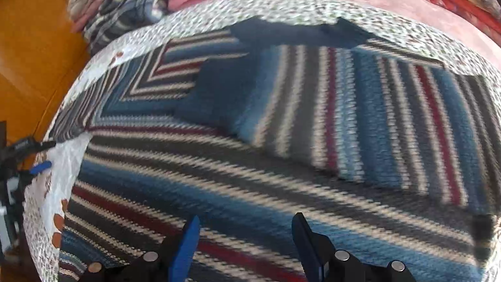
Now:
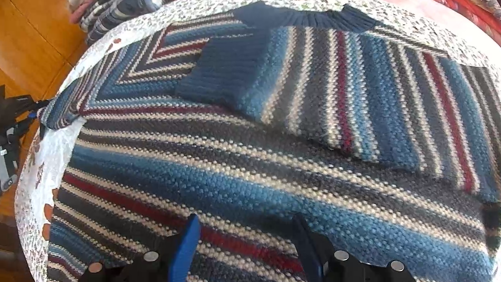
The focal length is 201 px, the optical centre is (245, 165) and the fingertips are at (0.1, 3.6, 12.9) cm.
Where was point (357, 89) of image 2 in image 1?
[346, 109]
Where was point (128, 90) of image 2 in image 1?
[131, 108]
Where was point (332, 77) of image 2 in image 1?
[322, 98]
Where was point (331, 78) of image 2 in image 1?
[322, 99]
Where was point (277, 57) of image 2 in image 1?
[269, 79]
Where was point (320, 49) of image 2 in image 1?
[312, 69]
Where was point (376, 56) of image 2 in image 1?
[366, 73]
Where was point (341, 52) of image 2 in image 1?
[332, 71]
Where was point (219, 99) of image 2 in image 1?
[215, 122]
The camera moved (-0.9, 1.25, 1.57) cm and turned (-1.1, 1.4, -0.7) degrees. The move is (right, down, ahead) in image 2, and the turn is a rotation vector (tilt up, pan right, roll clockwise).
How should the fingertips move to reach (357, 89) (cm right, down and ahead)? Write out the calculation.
Match in image 1: (346, 109)
Lens distortion: too large to triangulate
Estimated depth ≈ 13.9 cm
Right of the camera ≈ 9.2 cm
Down from the camera ≈ -6.2 cm
Offset = (right, down, depth) − fingertips = (9.2, -6.2, 13.9) − (0.1, 3.6, 12.9) = (9.1, -9.8, 1.0) cm
Would the fingertips close on that exact spot? no
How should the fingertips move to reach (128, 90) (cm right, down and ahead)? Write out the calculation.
Match in image 1: (131, 108)
Lens distortion: too large to triangulate
Estimated depth ≈ 21.9 cm
Right of the camera ≈ -15.4 cm
Down from the camera ≈ -9.8 cm
Offset = (right, down, depth) − fingertips = (-15.4, -9.8, 21.9) − (0.1, 3.6, 12.9) = (-15.5, -13.4, 9.0) cm
Would the fingertips close on that exact spot? no
